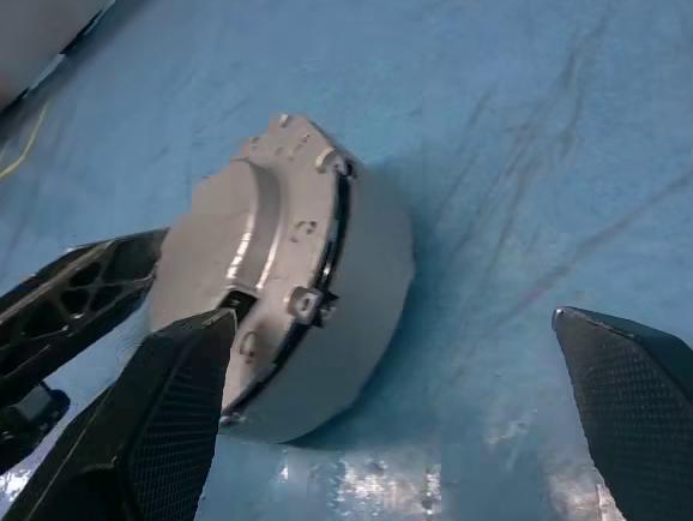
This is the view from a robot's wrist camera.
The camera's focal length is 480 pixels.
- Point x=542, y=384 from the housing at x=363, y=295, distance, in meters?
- roughly 0.047 m
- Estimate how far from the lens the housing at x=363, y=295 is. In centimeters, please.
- roughly 12.0 cm
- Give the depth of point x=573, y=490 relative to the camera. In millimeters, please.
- roughly 97 mm
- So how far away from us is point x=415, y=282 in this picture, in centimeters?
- roughly 14.5 cm
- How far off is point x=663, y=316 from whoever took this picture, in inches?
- roughly 4.0 in
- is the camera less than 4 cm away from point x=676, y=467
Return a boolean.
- false
